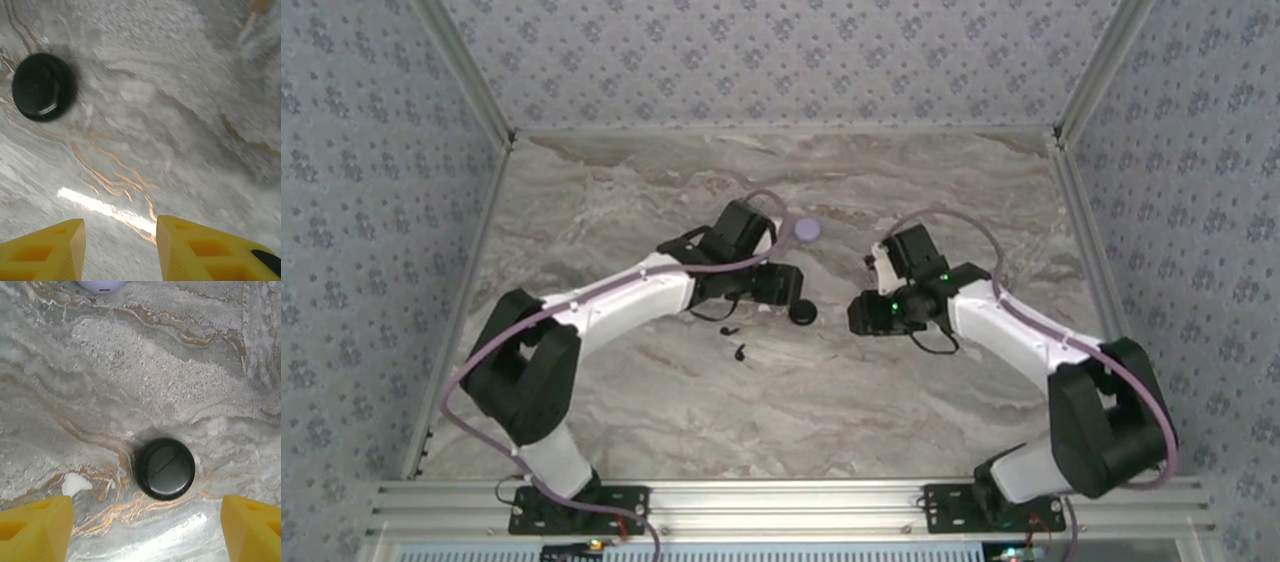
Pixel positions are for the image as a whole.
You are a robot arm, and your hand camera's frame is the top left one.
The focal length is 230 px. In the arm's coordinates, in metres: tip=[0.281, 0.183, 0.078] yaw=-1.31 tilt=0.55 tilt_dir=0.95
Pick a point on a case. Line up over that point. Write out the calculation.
Case: at (42, 87)
Where the gripper would land: (154, 190)
Gap right in the picture ≈ -0.071 m
Gap up in the picture ≈ 0.070 m
Picture right, in the arm's axes = (cos(yaw), sin(yaw)) = (cos(-1.31), sin(-1.31)) = (0.258, -0.966)
Picture up, in the arm's axes = (-sin(yaw), cos(yaw)) = (0.966, 0.258)
Move = gap right · picture right + gap up · picture up = -0.071 · (0.258, -0.966) + 0.070 · (0.966, 0.258) = (0.049, 0.087) m
New position = tip + move = (0.281, 0.183) + (0.049, 0.087) = (0.330, 0.270) m
Length of the move = √(0.049² + 0.087²) = 0.100 m
Lined up already (within 0.02 m)? 0.100 ≥ 0.02, so no
